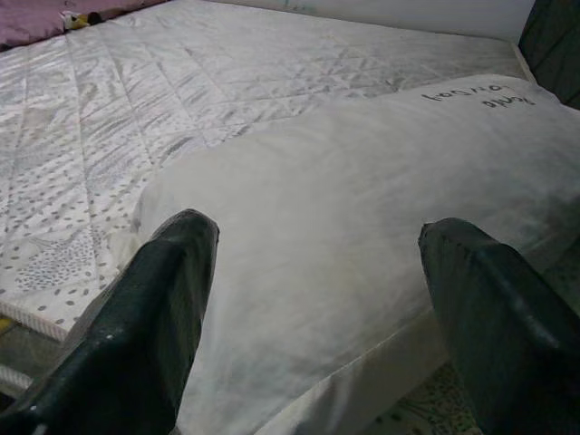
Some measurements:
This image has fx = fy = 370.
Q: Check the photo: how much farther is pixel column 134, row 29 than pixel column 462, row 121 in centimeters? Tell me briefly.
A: by 76.7 cm
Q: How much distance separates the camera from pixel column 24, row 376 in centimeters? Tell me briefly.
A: Pixel column 24, row 376 sits about 39.0 cm away.
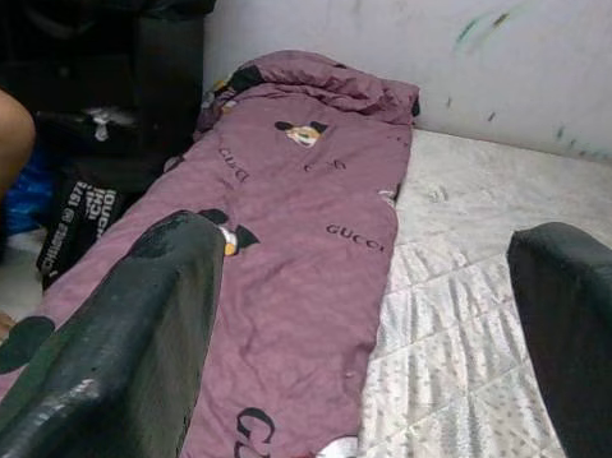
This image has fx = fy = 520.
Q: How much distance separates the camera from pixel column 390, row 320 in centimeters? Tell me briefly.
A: Pixel column 390, row 320 sits about 70.5 cm away.
